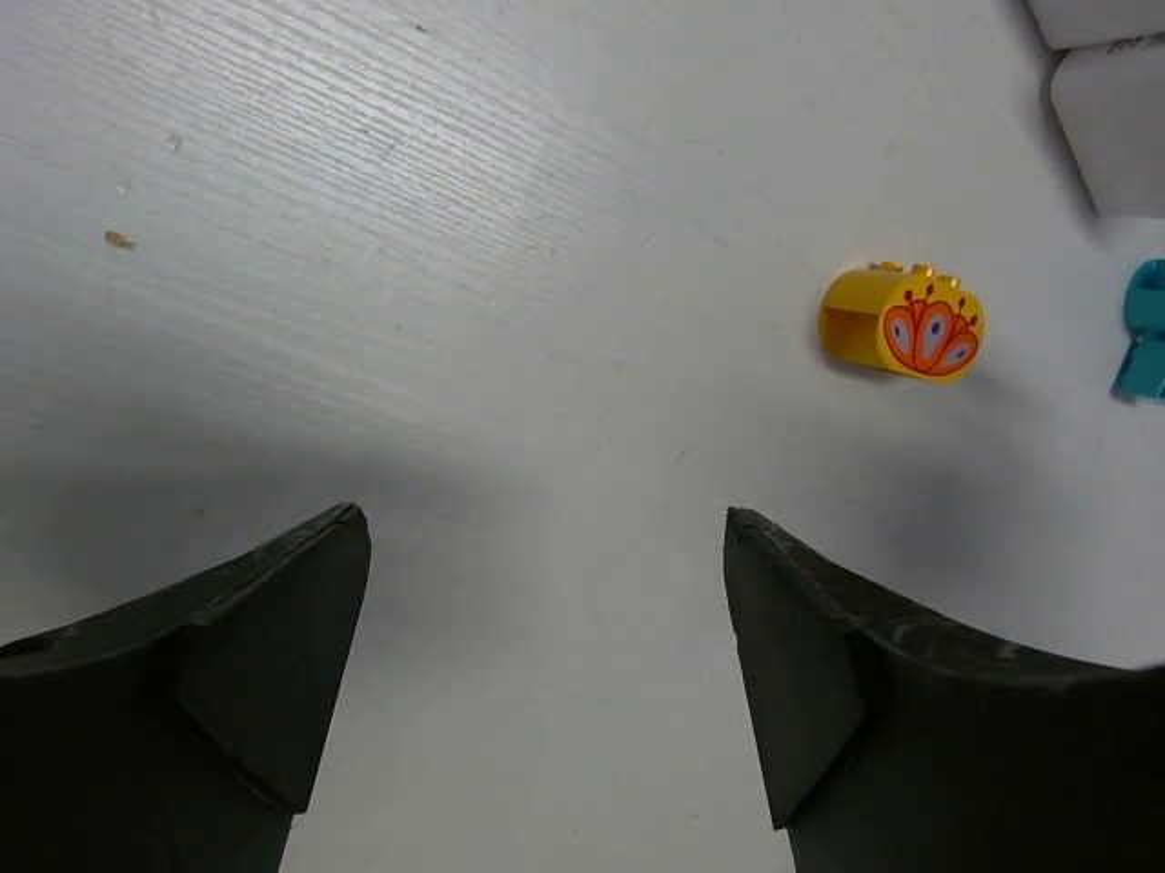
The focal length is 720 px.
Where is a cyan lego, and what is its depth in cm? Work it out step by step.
Position in the image: (1142, 353)
Edge pixels: (1139, 268), (1139, 395)
Span in pixels = 395 - 268 = 127 px
Physical span ≈ 7.0 cm
Distance = focal length · physical span / span in pixels = 720 · 7.0 / 127 = 39.7 cm
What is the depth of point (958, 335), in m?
0.29
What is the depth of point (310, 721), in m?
0.12
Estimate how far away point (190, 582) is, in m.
0.10
